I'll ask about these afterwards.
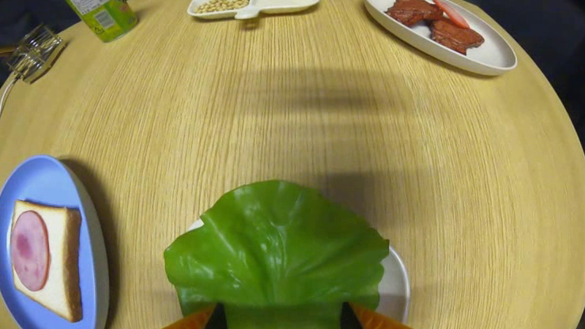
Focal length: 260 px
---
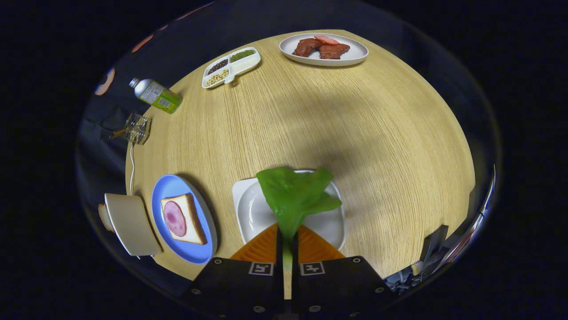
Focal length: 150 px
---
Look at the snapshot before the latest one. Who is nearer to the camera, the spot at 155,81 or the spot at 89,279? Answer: spot at 89,279
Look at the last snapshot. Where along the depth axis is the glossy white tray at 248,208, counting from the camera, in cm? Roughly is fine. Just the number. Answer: 20
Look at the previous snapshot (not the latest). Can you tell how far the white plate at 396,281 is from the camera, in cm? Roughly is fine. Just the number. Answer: 14
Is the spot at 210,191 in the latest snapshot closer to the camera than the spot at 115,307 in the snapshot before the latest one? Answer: no
